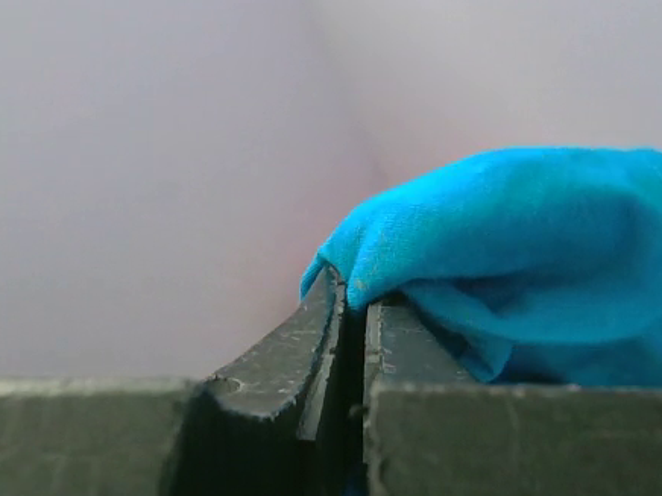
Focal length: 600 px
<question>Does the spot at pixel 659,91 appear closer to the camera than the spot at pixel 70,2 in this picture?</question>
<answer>Yes.</answer>
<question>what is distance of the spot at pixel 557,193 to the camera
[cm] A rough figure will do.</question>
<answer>12</answer>
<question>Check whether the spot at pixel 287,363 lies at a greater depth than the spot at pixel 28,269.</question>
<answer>No.</answer>
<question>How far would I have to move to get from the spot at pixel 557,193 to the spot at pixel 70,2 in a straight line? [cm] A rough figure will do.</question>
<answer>72</answer>
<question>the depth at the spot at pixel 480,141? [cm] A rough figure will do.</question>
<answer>77</answer>
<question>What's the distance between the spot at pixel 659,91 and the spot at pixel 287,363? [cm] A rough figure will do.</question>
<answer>56</answer>
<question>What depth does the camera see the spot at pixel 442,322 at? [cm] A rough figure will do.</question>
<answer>11</answer>
